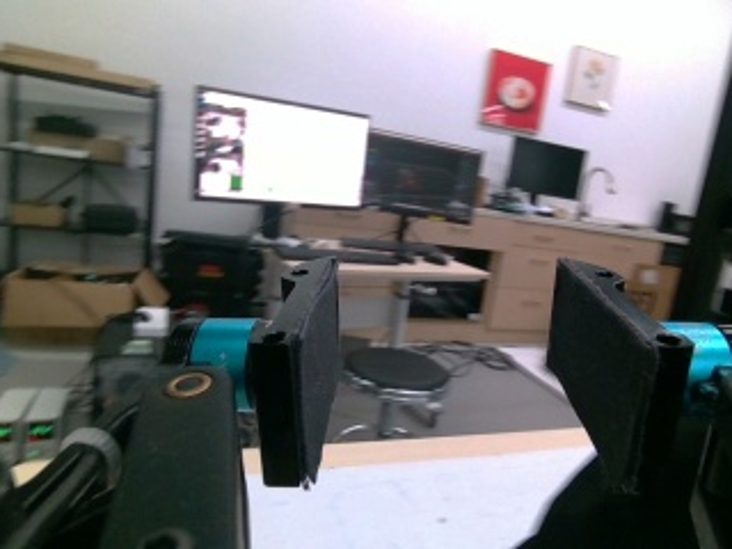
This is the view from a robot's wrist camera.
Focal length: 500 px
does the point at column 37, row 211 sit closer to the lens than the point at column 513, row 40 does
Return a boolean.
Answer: true
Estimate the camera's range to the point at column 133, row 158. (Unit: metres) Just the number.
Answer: 2.94
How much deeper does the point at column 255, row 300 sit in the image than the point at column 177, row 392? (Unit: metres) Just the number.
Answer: 2.83
